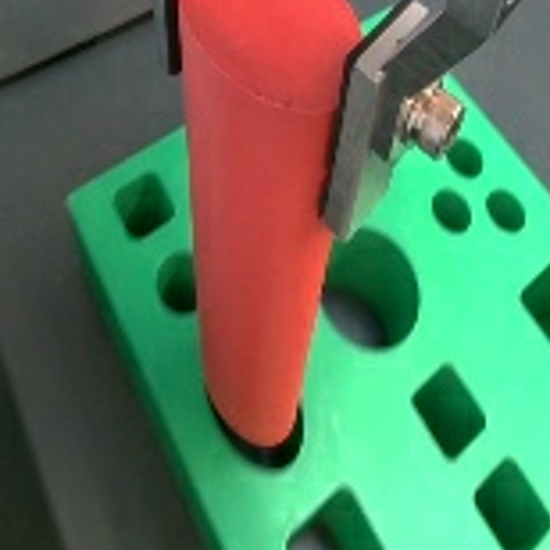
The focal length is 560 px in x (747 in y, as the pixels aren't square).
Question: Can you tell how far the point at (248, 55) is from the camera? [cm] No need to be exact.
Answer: 12 cm.

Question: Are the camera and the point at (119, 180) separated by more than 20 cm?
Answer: Yes.

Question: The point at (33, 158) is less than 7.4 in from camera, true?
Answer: No.

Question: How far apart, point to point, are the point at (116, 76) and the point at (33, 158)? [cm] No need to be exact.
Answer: 7 cm.

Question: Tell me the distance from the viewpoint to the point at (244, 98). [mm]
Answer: 117 mm.

